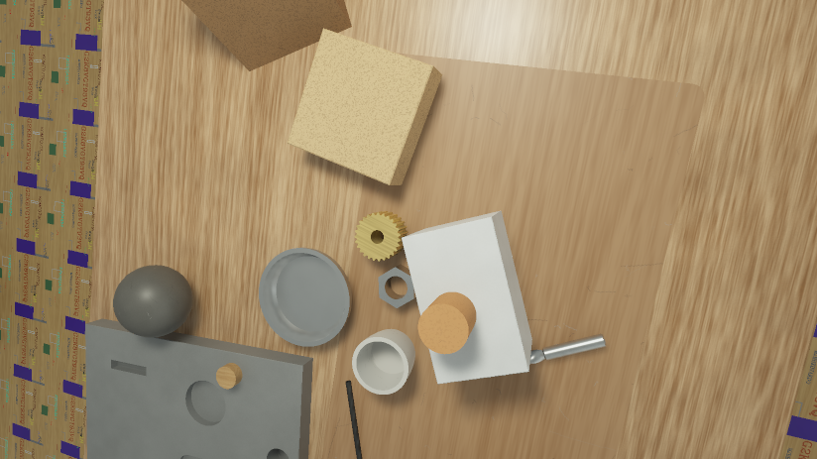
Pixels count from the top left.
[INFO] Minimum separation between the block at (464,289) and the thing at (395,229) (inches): 0.5
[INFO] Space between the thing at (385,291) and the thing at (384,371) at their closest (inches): 0.7
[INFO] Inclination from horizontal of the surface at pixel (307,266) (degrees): 0
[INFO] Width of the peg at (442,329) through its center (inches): 1.1
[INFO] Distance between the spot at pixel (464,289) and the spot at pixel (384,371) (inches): 4.7
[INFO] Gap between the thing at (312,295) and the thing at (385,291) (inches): 0.9
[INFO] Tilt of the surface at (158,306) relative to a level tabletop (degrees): 48
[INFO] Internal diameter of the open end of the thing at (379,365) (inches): 1.4
